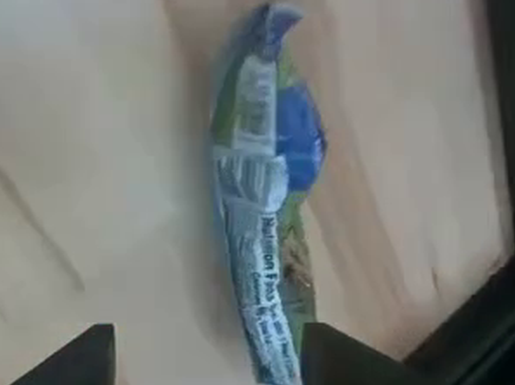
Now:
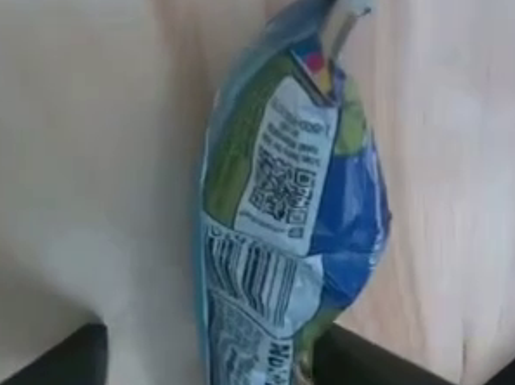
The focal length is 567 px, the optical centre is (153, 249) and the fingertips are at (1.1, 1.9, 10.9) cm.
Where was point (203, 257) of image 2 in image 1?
[217, 177]
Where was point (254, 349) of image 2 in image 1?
[253, 228]
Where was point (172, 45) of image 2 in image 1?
[174, 29]
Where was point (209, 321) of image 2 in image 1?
[225, 221]
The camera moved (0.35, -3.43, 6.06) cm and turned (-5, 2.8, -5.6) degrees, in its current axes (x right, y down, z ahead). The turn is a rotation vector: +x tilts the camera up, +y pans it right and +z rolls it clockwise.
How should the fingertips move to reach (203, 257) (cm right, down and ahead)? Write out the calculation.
In image 1: (217, 177)
Lens distortion: small
Corrected for the turn = (217, 177) rotated by (5, -2.8, 5.6) degrees = (199, 132)
Parallax in y = 132 − 257 = -125 px
Pixels from centre = 132 − 249 = -117 px
Depth = (focal length × move down − pixels from centre × move ahead) / parallax = (567 × (-3.43) − (-117) × 6.06) / (-125) = (-1944.81 − (-709.02)) / (-125) = -1235.79 / (-125) = 9.9 cm
Right of the camera = (x − centre x) × depth / focal length = (203 − 153) × 9.9 / 567 = 0.9 cm
Down from the camera = (y − centre y) × depth / focal length = (257 − 249) × 9.9 / 567 = 0.1 cm
Offset = (right, down, depth) − fingertips = (0.9, 0.1, 9.9) − (1.1, 1.9, 10.9) = (-0.2, -1.8, -1.0) cm
Between the fingers? no
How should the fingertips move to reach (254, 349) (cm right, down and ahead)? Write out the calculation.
In image 1: (253, 228)
Lens distortion: small
Corrected for the turn = (253, 228) rotated by (5, -2.8, 5.6) degrees = (229, 187)
Parallax in y = 187 − 349 = -162 px
Pixels from centre = 187 − 249 = -62 px
Depth = (focal length × move down − pixels from centre × move ahead) / parallax = (567 × (-3.43) − (-62) × 6.06) / (-162) = (-1944.81 − (-375.72)) / (-162) = -1569.09 / (-162) = 9.7 cm
Right of the camera = (x − centre x) × depth / focal length = (254 − 153) × 9.7 / 567 = 1.7 cm
Down from the camera = (y − centre y) × depth / focal length = (349 − 249) × 9.7 / 567 = 1.7 cm
Offset = (right, down, depth) − fingertips = (1.7, 1.7, 9.7) − (1.1, 1.9, 10.9) = (0.6, -0.2, -1.2) cm
Between the fingers? yes
